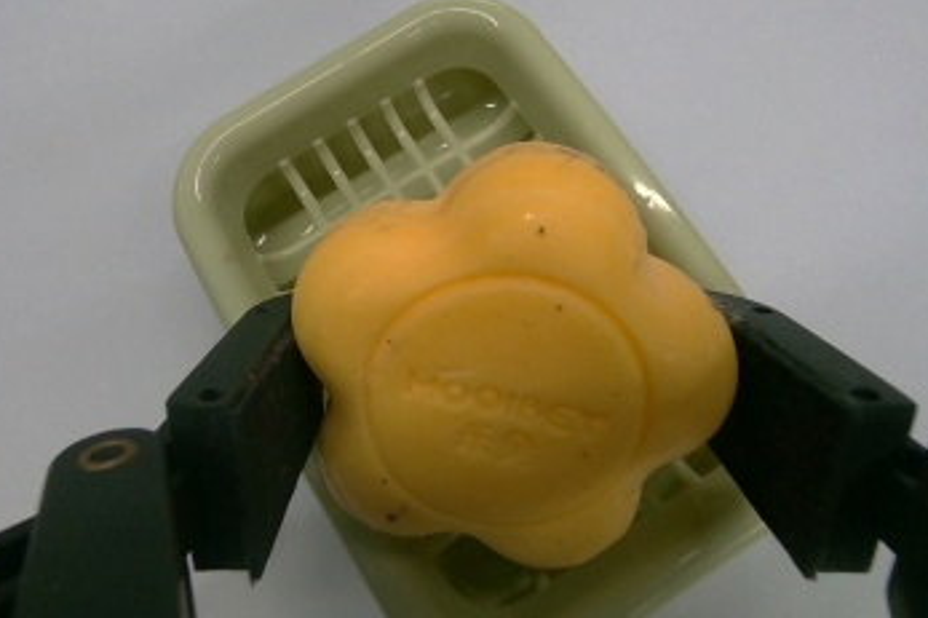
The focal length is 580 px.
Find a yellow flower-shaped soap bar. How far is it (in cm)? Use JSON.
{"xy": [520, 351], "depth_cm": 6.9}
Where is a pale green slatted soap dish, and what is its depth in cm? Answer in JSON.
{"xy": [450, 86], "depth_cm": 13.2}
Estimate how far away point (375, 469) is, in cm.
7.6
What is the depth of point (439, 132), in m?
0.13
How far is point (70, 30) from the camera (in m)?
0.16
